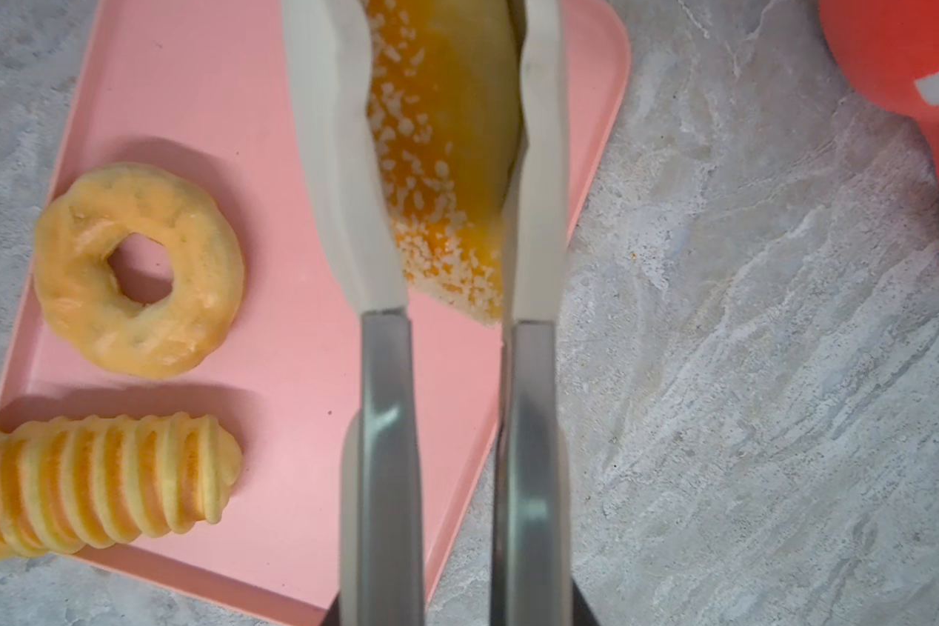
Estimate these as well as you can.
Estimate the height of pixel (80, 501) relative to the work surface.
0.047 metres.
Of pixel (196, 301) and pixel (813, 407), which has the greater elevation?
Pixel (196, 301).
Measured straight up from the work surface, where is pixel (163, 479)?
0.045 metres.
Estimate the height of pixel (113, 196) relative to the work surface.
0.032 metres.
